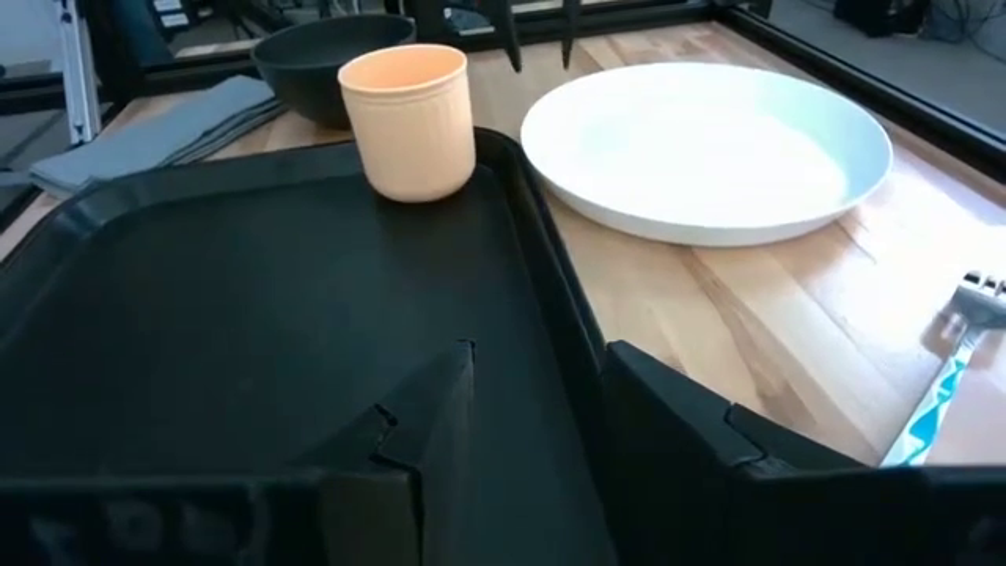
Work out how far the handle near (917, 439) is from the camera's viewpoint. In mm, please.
Along the camera's viewing axis, the handle near (917, 439) is 204 millimeters out.
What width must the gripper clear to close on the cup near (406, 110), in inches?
The width across the cup near (406, 110) works out to 3.1 inches.
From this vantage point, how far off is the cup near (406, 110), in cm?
The estimated depth of the cup near (406, 110) from the camera is 32.0 centimeters.
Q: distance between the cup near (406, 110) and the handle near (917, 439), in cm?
The handle near (917, 439) lies at a distance from the cup near (406, 110) of about 30.7 centimeters.
